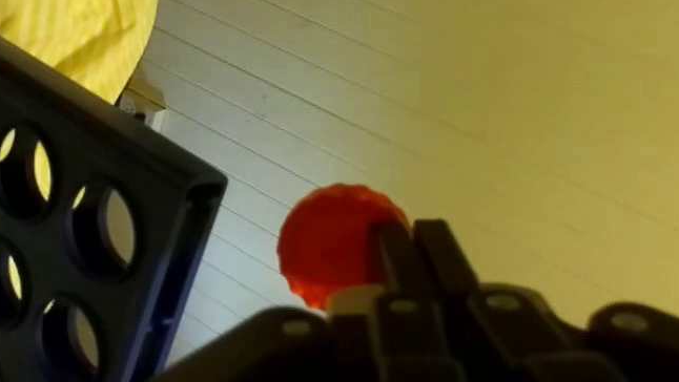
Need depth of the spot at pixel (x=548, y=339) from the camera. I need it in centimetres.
12.1 cm.

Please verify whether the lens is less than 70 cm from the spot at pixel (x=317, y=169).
Nope.

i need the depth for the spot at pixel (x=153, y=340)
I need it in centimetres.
19.7 cm.

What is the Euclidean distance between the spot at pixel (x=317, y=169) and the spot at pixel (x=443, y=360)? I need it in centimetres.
156.4 cm.

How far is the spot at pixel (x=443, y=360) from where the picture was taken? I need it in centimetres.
10.8 cm.

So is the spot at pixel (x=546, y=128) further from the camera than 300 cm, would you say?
Nope.

